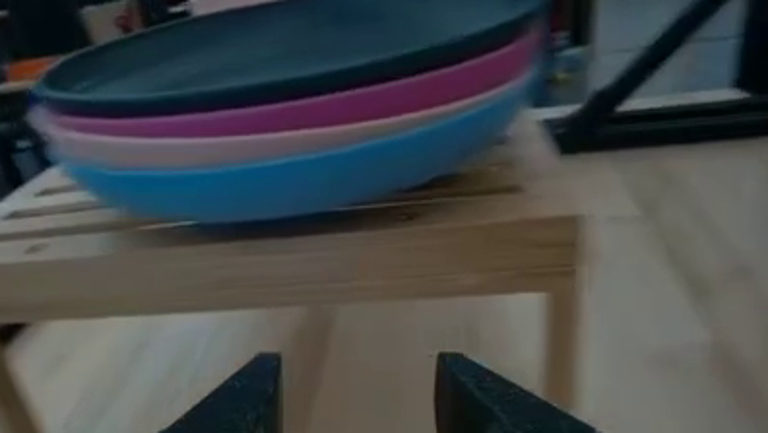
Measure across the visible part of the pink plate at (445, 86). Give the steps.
Actual span ≈ 14.1 cm
Edge pixels: (107, 135), (537, 58)
Span in pixels = √((537 - 107)² + (135 - 58)²) = 437 px
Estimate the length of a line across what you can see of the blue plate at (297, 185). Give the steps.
Actual span ≈ 13.4 cm
Edge pixels: (107, 201), (502, 128)
Span in pixels = √((502 - 107)² + (201 - 128)²) = 402 px
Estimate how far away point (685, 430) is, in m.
0.323
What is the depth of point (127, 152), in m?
0.191
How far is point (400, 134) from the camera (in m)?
0.178
